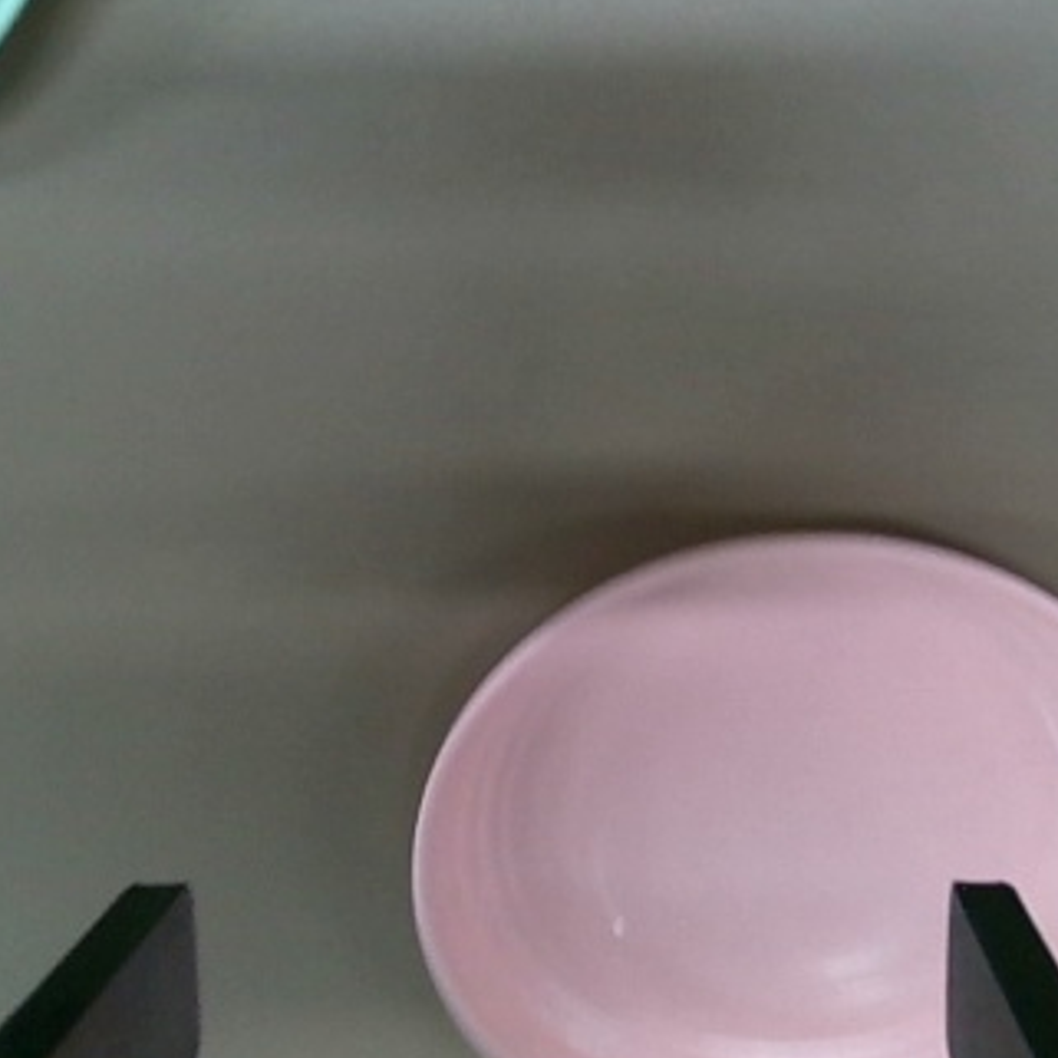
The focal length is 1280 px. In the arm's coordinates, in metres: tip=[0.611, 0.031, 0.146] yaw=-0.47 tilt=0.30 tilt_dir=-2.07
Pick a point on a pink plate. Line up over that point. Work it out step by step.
Pink plate: pixel (812, 848)
Spot straight below the gripper: (617, 449)
Offset right in the image ≈ 0.049 m
Offset up in the image ≈ -0.114 m
Image right, in the arm's axes = (cos(yaw), sin(yaw)) = (cos(-0.47), sin(-0.47)) = (0.892, -0.453)
Image up, in the arm's axes = (-sin(yaw), cos(yaw)) = (0.453, 0.892)
Move = offset right · image right + offset up · image up = 0.049 · (0.892, -0.453) + (-0.114) · (0.453, 0.892) = (-0.008, -0.124) m
Target = tip + move = (0.611, 0.031) + (-0.008, -0.124) = (0.603, -0.093) m
Length of the move = √((-0.008)² + (-0.124)²) = 0.124 m
Lined up before moving (within 0.02 m)? 0.124 ≥ 0.02, so no
